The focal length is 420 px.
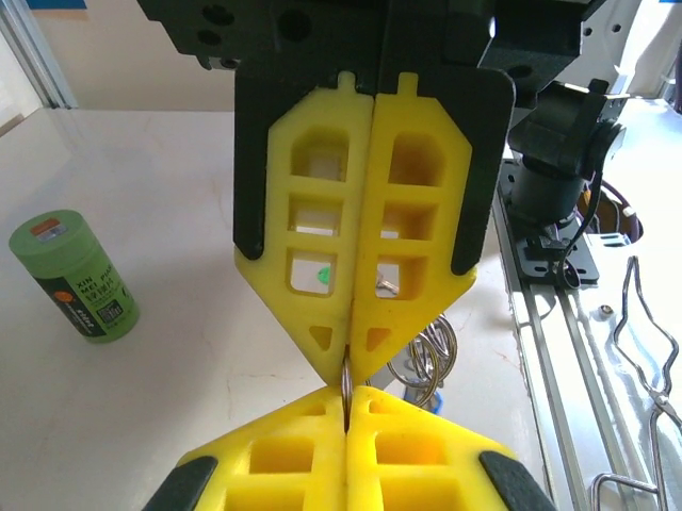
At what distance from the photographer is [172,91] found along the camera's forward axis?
730 mm

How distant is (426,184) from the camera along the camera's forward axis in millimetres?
87

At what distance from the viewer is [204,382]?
1.062ft

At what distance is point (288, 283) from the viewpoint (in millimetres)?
87

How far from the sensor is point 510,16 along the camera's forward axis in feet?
0.314

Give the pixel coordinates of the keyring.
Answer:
[426,357]

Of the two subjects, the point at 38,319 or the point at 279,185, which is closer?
the point at 279,185

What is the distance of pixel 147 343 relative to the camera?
352mm

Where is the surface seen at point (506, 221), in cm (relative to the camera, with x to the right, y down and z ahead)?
(17.2, -3.4, 43.5)

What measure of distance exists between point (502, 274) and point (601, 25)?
210 millimetres

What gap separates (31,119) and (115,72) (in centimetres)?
15.5

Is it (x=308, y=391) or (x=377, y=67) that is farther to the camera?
(x=308, y=391)

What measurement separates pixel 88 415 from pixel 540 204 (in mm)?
428

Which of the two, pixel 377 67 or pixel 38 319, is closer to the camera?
pixel 377 67

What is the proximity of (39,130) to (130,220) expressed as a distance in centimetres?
32.6

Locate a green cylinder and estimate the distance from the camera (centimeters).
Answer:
(75, 275), 30.1 centimeters

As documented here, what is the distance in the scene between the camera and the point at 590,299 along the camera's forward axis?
0.365 meters

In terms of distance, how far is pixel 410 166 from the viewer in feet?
0.293

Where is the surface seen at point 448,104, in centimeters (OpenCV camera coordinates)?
(2.0, -2.8, 7.7)
